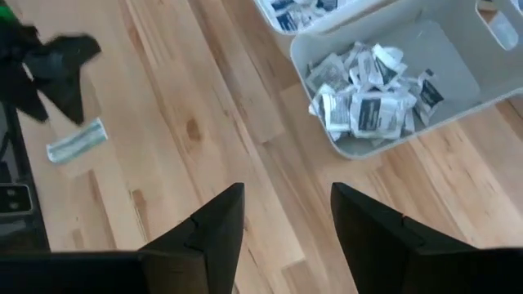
length of the green-and-white strip packet ... 9.3 cm.
nearer item, the green-and-white strip packet vs the grey rectangular plastic tray ... The grey rectangular plastic tray.
the green-and-white strip packet located at x=76, y=141 ↔ the grey rectangular plastic tray located at x=458, y=94 distance ... 50.1 cm.
